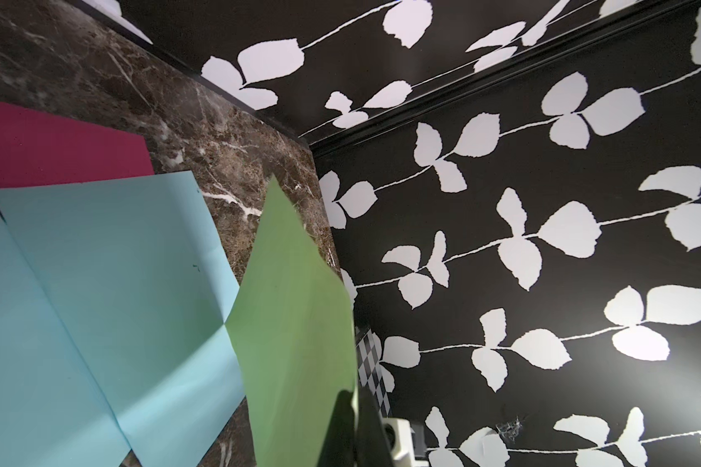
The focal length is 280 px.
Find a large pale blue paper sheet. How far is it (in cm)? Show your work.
Location: (119, 243)
Opposite edges: (78, 347), (228, 263)
Span in the image = √((228 - 78)² + (347 - 263)²) = 172 px
True span ≈ 13.6 cm
Distance from the camera = focal length · true span / span in the image = 280 · 13.6 / 172 = 22.1 cm
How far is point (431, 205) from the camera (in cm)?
64.6
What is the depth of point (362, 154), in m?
0.689
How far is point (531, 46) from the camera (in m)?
0.539
